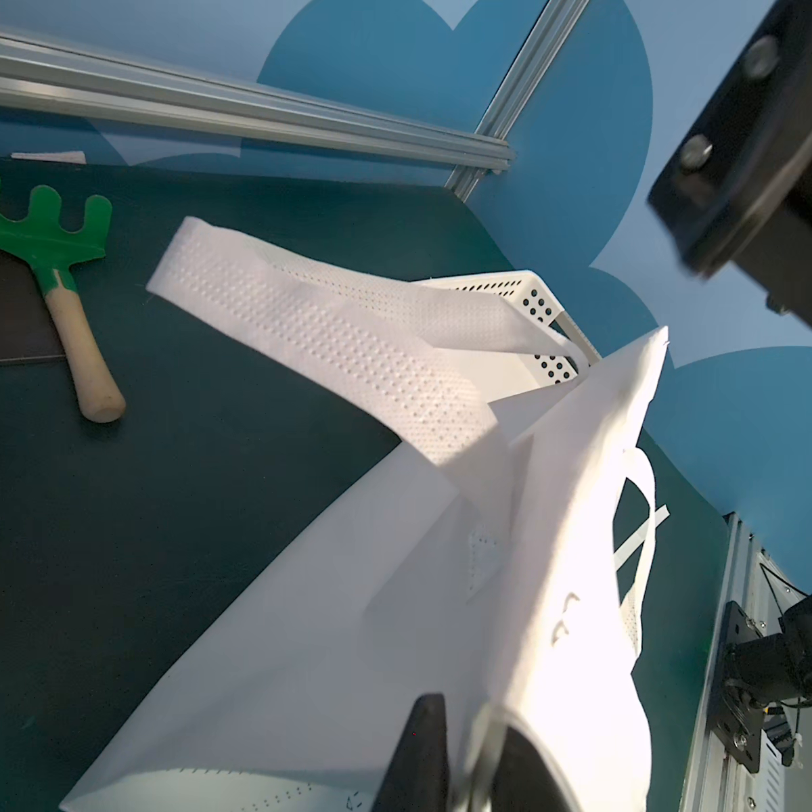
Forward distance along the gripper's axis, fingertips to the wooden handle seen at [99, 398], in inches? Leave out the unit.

7.0

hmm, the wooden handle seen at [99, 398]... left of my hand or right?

left

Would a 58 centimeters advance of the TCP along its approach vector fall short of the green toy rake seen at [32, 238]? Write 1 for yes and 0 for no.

0

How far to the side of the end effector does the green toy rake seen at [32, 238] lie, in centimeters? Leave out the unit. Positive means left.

27.8

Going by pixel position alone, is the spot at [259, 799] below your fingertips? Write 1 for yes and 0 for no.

1

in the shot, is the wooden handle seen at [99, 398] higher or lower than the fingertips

higher

